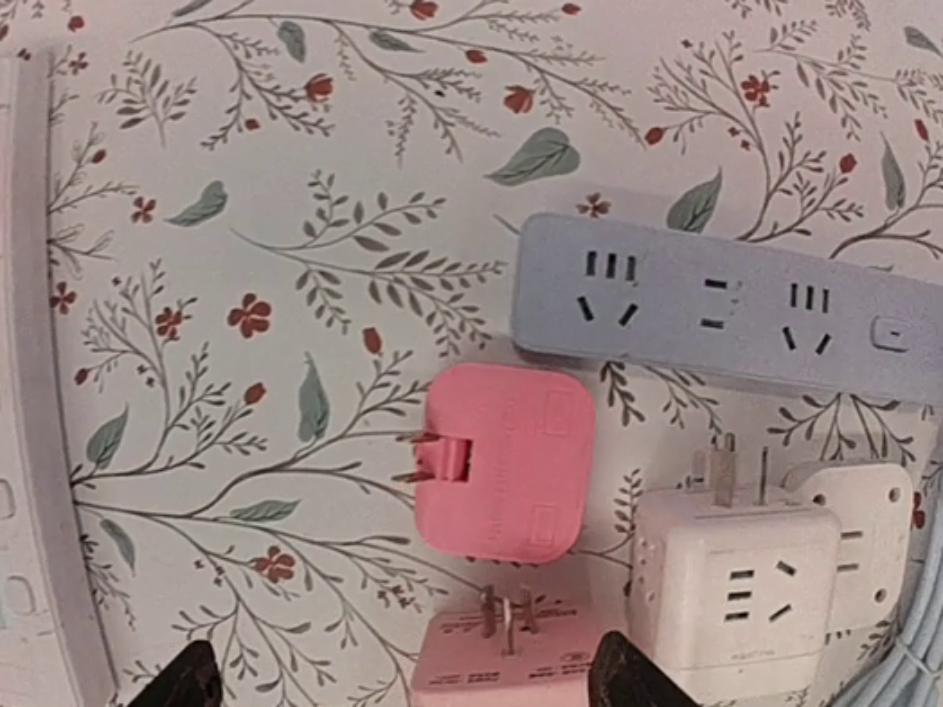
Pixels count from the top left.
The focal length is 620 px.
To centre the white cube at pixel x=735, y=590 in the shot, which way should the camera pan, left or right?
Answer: right
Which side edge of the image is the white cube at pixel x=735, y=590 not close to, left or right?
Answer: left
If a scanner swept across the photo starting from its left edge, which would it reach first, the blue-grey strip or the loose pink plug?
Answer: the loose pink plug
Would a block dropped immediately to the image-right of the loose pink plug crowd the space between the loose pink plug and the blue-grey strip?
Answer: yes
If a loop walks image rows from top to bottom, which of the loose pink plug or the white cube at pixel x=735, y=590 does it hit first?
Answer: the loose pink plug
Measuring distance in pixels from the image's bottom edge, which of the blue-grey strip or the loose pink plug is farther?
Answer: the blue-grey strip
